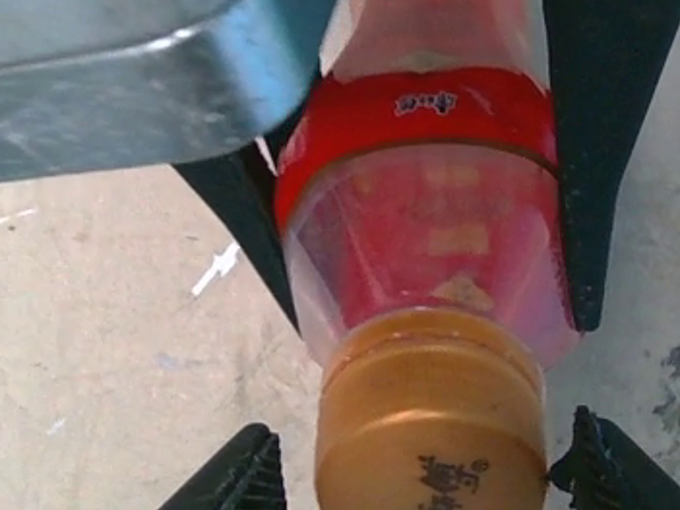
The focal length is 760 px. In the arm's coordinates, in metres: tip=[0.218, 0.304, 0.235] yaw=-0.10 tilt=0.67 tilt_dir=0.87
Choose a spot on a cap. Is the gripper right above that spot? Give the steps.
Cap: at (431, 481)
Spot straight below the gripper: (422, 454)
Offset right in the image ~ 0.000 m
Offset up in the image ~ -0.003 m
Image right, in the arm's axes = (cos(yaw), sin(yaw)) = (cos(-0.10), sin(-0.10)) = (0.995, -0.100)
Image up, in the arm's axes = (-sin(yaw), cos(yaw)) = (0.100, 0.995)
Move = offset right * image right + offset up * image up = 0.000 * (0.995, -0.100) + (-0.003) * (0.100, 0.995) = (0.000, -0.003) m
New position = tip + move = (0.218, 0.304) + (0.000, -0.003) = (0.218, 0.301) m
Distance to move = sqrt(0.000**2 + (-0.003)**2) = 0.003 m
Lined up (within 0.02 m)? 0.003 < 0.02, so yes
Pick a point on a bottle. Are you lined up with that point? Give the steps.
Bottle: at (421, 171)
Spot straight below the gripper: (422, 454)
Offset right in the image ~ 0.011 m
Offset up in the image ~ 0.037 m
Image right, in the arm's axes = (cos(yaw), sin(yaw)) = (cos(-0.10), sin(-0.10)) = (0.995, -0.100)
Image up, in the arm's axes = (-sin(yaw), cos(yaw)) = (0.100, 0.995)
Move = offset right * image right + offset up * image up = 0.011 * (0.995, -0.100) + 0.037 * (0.100, 0.995) = (0.015, 0.036) m
New position = tip + move = (0.218, 0.304) + (0.015, 0.036) = (0.233, 0.340) m
Distance to move = sqrt(0.015**2 + 0.036**2) = 0.039 m
Lined up (within 0.02 m)? 0.039 >= 0.02, so no
